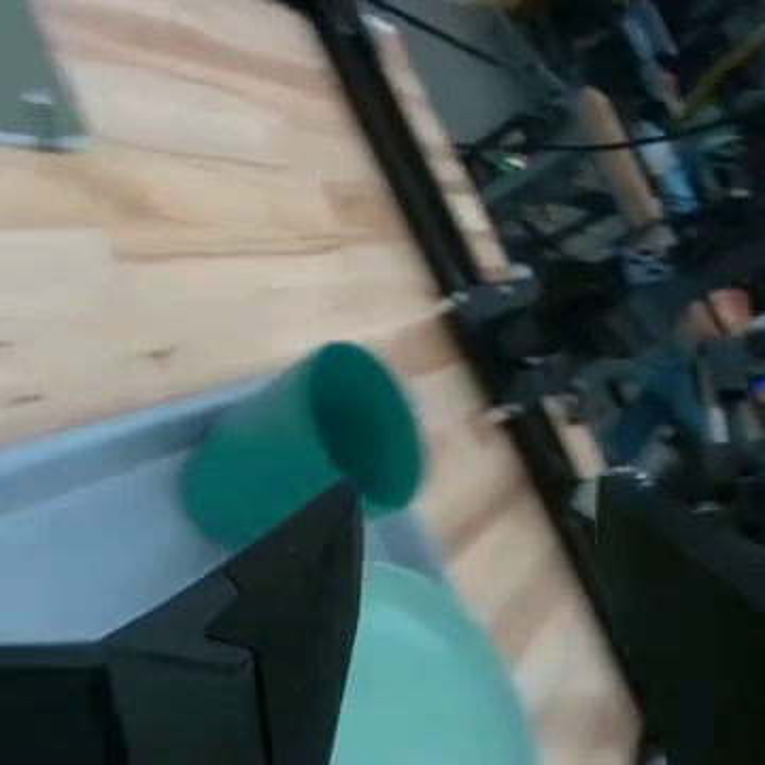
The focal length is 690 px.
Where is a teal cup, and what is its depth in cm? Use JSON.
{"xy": [273, 443], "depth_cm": 29.4}
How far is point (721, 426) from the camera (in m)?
0.371
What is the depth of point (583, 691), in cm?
56.6
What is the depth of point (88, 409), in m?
0.316
